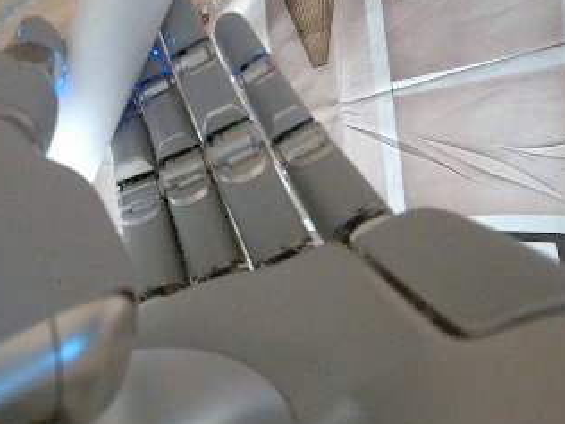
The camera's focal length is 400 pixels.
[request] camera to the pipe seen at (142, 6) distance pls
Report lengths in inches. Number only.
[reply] 4.3
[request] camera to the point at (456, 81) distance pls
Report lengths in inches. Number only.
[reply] 19.9
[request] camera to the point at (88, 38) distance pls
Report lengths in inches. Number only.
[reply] 4.2
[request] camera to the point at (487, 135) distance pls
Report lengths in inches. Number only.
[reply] 20.0
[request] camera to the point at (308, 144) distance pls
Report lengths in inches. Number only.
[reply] 4.7
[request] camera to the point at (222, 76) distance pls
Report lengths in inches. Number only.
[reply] 4.8
